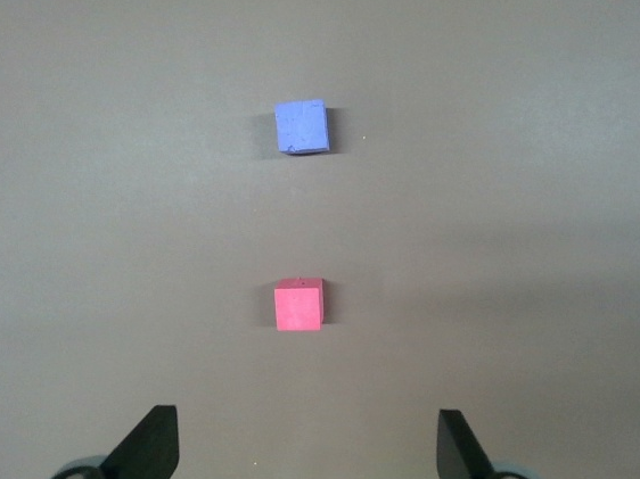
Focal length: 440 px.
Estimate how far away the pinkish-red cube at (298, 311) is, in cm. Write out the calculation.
Physical span: about 7.3 cm
Opposite edges: (298, 278), (298, 330)
Span in pixels = 330 - 278 = 52 px
Depth = focal length * physical span / span in pixels = 440 * 7.3 / 52 = 61.8 cm
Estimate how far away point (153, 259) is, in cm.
64.7
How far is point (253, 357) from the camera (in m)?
0.669
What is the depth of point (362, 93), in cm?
59.4
